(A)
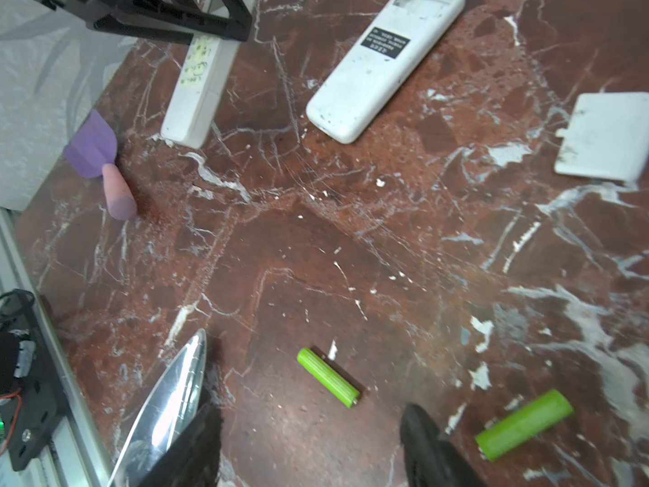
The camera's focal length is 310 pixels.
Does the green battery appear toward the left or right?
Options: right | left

right

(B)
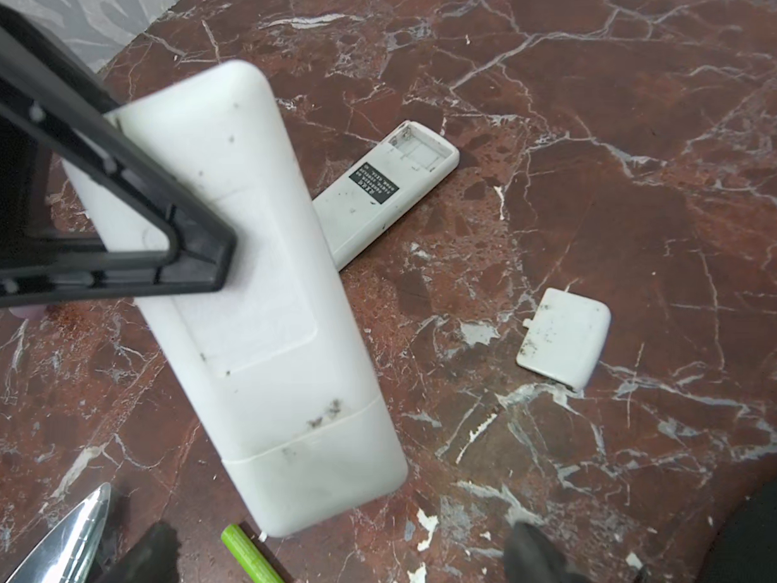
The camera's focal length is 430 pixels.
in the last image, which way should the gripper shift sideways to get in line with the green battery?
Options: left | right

left

